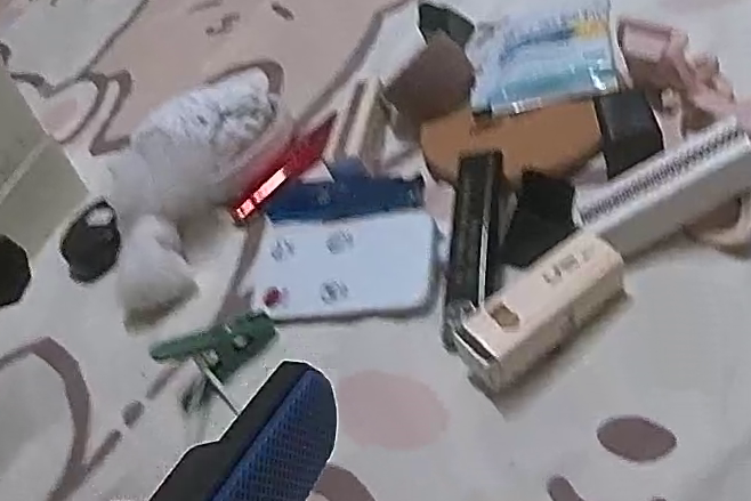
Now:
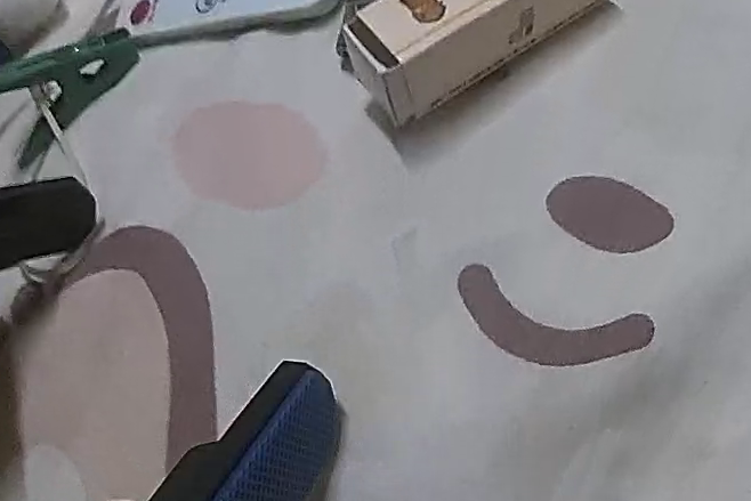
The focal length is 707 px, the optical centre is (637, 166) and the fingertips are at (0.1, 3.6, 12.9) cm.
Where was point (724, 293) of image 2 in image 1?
[712, 478]
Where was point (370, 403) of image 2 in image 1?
out of view
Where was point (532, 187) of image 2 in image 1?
[587, 425]
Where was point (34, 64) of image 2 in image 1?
[197, 339]
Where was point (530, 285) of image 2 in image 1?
[591, 486]
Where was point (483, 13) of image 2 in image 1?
[544, 319]
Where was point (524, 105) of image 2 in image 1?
[575, 372]
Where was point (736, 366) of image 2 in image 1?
out of view
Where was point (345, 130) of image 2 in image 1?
[456, 393]
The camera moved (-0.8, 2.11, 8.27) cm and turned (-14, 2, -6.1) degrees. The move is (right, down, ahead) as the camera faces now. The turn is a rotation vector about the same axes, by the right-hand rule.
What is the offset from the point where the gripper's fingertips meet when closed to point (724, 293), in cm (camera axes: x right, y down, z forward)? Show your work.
Same point in image 1: (712, 478)
Lens distortion: noticeable, but triangulation still works here
Corrected for the turn = (712, 478) rotated by (14, -2, 6.1) degrees = (660, 292)
Parallax in x = 660 - 724 = -64 px
Pixels from centre = 660 - 637 = 23 px
Depth = (focal length * move right - pixels from centre * move ahead) / parallax = (707 * (-0.8) - 23 * 8.27) / (-64) = (-565.6 - 190.21) / (-64) = -755.81 / (-64) = 11.8 cm
Right of the camera = (x - centre x) * depth / focal length = (724 - 637) * 11.8 / 707 = 1.5 cm
Down from the camera = (y - centre y) * depth / focal length = (293 - 166) * 11.8 / 707 = 2.1 cm
Offset = (right, down, depth) - fingertips = (1.5, 2.1, 11.8) - (0.1, 3.6, 12.9) = (1.4, -1.5, -1.1) cm
Would closing now pinch that exact spot? maybe
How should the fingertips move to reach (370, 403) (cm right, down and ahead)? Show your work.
Same point in image 1: out of view, so can't triangulate
Depth ~ 11.1 cm
Right of the camera ~ -4.6 cm
Down from the camera ~ 4.1 cm
Offset = (right, down, depth) - fingertips = (-4.6, 4.1, 11.1) - (0.1, 3.6, 12.9) = (-4.7, 0.5, -1.8) cm
Would closing now pinch that exact spot? maybe
